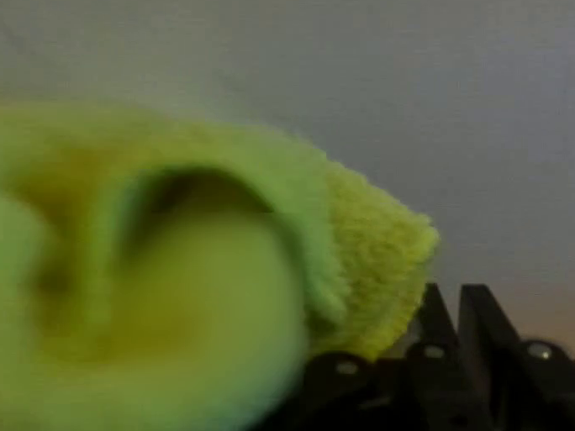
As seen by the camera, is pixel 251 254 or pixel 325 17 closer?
pixel 251 254

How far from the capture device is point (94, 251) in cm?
12.7

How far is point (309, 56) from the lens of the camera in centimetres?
16.1

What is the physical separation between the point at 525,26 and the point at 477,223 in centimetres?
6.3

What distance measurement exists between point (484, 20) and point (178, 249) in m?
0.103

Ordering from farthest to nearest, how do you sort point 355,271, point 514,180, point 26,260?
point 514,180 > point 355,271 > point 26,260

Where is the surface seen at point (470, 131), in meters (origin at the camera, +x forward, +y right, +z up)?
(0.181, 0.055, 0.025)

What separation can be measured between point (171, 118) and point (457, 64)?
0.079 m

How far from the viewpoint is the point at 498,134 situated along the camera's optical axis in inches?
7.23

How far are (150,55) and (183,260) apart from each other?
5.5cm

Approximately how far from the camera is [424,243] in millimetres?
150

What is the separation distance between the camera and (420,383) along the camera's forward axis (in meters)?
0.112

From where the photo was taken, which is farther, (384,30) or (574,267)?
(574,267)

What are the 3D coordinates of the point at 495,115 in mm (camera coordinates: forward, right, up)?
(180, 62, 30)

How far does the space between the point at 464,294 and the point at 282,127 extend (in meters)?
0.067

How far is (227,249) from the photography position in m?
0.129

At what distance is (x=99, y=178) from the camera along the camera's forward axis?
134 millimetres

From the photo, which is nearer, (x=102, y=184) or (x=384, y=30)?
(x=102, y=184)

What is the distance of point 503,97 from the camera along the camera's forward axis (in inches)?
6.99

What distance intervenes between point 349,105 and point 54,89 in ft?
0.242

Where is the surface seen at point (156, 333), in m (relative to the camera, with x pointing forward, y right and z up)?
(0.117, -0.024, -0.022)

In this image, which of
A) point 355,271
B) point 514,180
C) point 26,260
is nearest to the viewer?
point 26,260

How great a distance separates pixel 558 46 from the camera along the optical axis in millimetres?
173
